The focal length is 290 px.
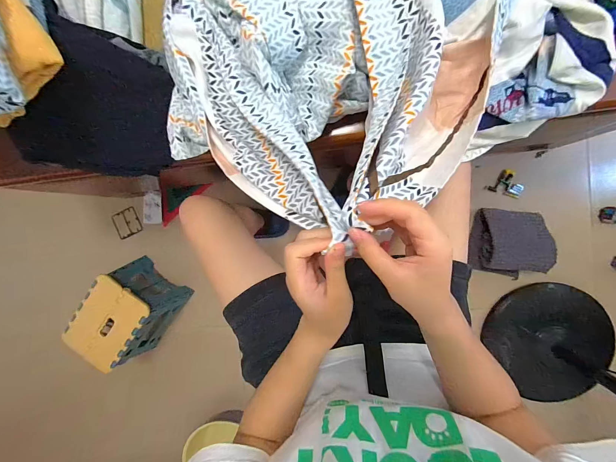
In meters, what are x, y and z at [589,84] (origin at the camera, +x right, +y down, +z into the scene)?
(0.367, -0.192, 0.377)

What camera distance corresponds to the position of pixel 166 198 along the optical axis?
1004 millimetres

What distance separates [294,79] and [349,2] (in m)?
0.120

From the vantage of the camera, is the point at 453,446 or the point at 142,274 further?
the point at 142,274

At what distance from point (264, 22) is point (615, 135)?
1.118 metres

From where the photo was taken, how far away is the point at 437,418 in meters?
0.279

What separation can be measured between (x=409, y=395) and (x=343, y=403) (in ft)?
0.366

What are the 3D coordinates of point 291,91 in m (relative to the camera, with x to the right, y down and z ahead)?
(-0.026, -0.219, 0.448)

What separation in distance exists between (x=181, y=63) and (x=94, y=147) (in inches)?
12.14

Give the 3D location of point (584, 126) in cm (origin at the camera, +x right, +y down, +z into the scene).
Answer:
(71.5, -27.0, 74.5)

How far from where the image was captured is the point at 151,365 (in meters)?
0.975

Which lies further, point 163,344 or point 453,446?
point 163,344

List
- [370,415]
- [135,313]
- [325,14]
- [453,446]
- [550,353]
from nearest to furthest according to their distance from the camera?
[453,446] → [370,415] → [325,14] → [135,313] → [550,353]

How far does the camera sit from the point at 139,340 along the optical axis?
915mm

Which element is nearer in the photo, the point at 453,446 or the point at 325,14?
the point at 453,446

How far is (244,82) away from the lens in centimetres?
39.3

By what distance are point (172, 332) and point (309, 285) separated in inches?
37.02

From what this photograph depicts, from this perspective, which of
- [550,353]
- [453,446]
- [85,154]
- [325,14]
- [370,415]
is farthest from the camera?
[550,353]

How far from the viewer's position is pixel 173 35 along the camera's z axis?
0.399 meters

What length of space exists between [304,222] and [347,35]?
0.850ft

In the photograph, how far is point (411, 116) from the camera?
302 millimetres

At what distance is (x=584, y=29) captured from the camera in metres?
0.365

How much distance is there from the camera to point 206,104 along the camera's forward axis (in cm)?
40.3
